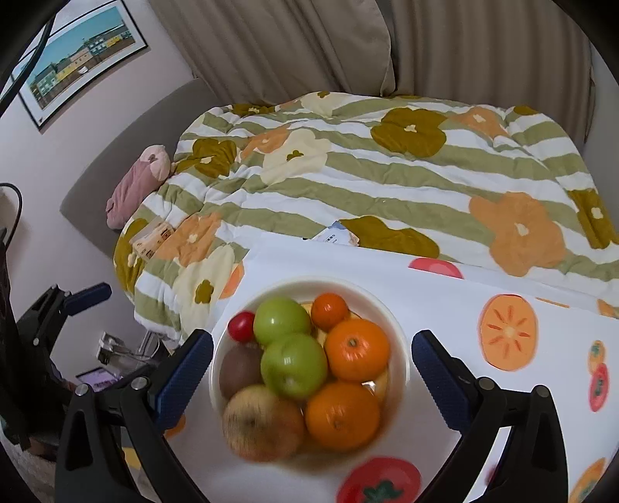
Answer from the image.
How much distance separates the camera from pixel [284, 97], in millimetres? About 1103 millimetres.
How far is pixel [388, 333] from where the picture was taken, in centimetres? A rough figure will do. About 20 centimetres.
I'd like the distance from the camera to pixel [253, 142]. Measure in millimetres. About 871 millimetres.
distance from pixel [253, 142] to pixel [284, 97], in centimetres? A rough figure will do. About 51 centimetres.
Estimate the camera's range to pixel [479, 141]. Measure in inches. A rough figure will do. About 19 inches.
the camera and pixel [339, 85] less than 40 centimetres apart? Nope.
